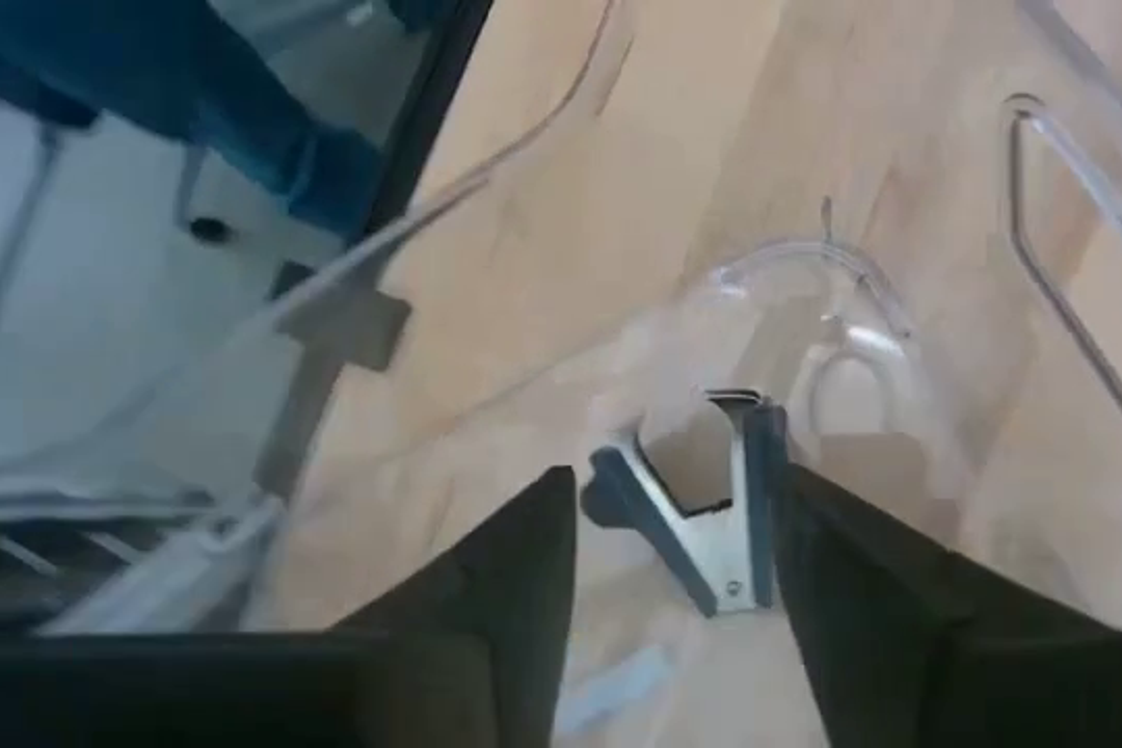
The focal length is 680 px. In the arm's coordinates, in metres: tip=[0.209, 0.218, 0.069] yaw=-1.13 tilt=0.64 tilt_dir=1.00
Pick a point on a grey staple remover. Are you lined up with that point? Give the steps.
Grey staple remover: at (699, 526)
Where the gripper would land, going straight down: (745, 494)
Offset right in the picture ≈ -0.012 m
Offset up in the picture ≈ -0.009 m
Picture right, in the arm's axes = (cos(yaw), sin(yaw)) = (cos(-1.13), sin(-1.13)) = (0.427, -0.904)
Picture up, in the arm's axes = (-sin(yaw), cos(yaw)) = (0.904, 0.427)
Move = offset right * picture right + offset up * picture up = -0.012 * (0.427, -0.904) + (-0.009) * (0.904, 0.427) = (-0.013, 0.007) m
New position = tip + move = (0.209, 0.218) + (-0.013, 0.007) = (0.196, 0.225) m
Distance to move = sqrt((-0.013)^2 + 0.007^2) = 0.015 m
Lined up (within 0.02 m)? 0.015 < 0.02, so yes
